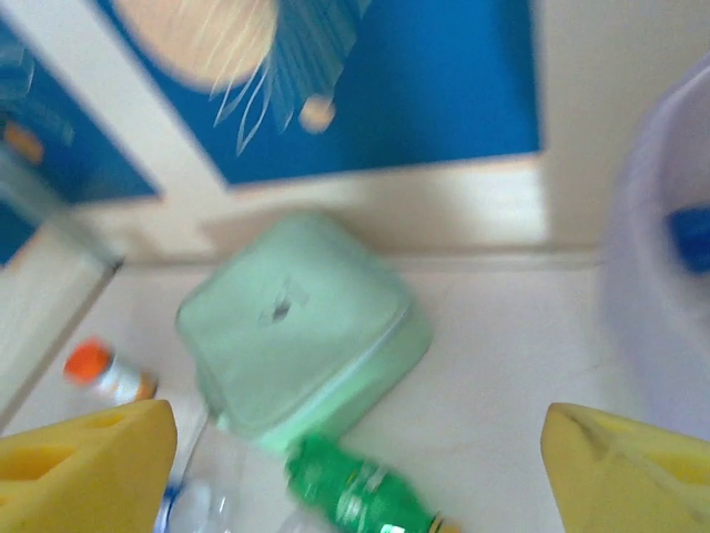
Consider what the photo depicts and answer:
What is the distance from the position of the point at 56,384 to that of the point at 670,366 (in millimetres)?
806

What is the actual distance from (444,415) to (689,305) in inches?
13.22

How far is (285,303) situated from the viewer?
495 millimetres

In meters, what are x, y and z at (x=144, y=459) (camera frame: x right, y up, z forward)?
(-0.040, -0.037, 0.083)

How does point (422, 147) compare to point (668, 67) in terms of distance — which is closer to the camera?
point (668, 67)

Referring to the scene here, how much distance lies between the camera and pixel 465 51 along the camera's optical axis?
0.377 metres

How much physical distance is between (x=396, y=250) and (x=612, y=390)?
0.316m

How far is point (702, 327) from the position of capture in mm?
127

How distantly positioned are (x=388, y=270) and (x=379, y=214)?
0.397 feet

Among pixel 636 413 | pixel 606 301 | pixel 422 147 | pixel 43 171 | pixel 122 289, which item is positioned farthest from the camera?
pixel 122 289

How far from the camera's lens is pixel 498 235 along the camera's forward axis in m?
0.543

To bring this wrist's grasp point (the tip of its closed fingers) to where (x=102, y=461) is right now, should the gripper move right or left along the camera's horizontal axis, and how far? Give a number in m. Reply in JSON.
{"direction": "left", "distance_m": 0.042}

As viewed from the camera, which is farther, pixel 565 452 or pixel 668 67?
pixel 668 67

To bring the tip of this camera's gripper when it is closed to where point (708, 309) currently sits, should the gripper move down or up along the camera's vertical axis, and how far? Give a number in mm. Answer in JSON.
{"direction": "up", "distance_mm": 21}

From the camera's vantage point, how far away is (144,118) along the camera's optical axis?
54.9 cm

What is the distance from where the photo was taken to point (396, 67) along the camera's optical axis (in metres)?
0.407

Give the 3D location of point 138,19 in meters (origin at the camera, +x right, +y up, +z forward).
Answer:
(-0.219, 0.252, 0.440)

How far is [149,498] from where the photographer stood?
0.085m

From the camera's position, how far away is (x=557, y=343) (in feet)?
1.453

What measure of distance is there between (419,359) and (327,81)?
309 millimetres

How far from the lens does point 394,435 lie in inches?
17.45

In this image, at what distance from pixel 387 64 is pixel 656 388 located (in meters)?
0.350

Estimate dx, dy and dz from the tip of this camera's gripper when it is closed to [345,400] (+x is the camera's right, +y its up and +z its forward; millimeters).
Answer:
(-9, -98, 335)

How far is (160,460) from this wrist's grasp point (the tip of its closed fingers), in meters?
0.042

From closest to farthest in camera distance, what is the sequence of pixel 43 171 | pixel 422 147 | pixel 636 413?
pixel 636 413 < pixel 422 147 < pixel 43 171

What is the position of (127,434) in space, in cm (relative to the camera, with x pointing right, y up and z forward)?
(-4.0, -3.0, 7.7)

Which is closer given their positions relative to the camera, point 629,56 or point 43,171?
point 629,56
